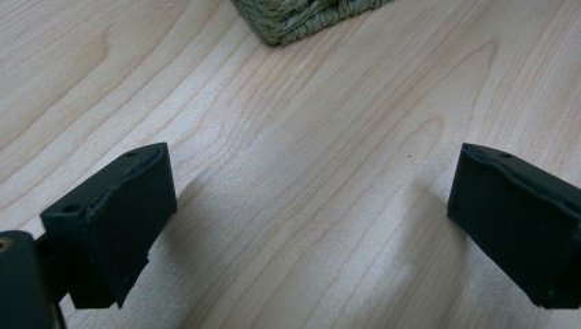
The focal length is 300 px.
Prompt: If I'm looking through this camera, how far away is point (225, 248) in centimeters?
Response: 9.2 cm

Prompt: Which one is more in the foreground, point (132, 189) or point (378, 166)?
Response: point (132, 189)

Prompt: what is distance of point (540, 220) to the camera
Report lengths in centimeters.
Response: 6.1 cm

